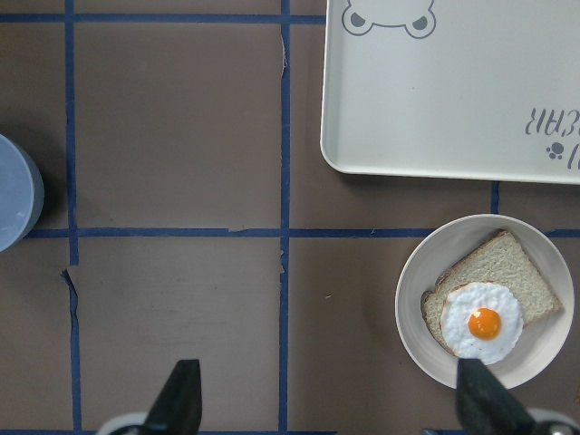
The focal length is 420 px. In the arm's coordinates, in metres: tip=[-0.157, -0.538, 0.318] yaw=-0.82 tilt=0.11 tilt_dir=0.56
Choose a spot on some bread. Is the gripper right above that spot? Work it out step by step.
Bread: pixel (500, 262)
Spot straight below the gripper: (300, 266)
Gap right in the picture ≈ 0.219 m
Gap up in the picture ≈ 0.003 m
Picture right, in the arm's axes = (cos(yaw), sin(yaw)) = (cos(-0.82), sin(-0.82)) = (0.682, -0.731)
Picture up, in the arm's axes = (-sin(yaw), cos(yaw)) = (0.731, 0.682)
Move = gap right × picture right + gap up × picture up = 0.219 × (0.682, -0.731) + 0.003 × (0.731, 0.682) = (0.152, -0.158) m
Target = tip + move = (-0.157, -0.538) + (0.152, -0.158) = (-0.005, -0.696) m
Length of the move = √(0.152² + (-0.158)²) = 0.219 m
Lined up (within 0.02 m)? 0.219 ≥ 0.02, so no
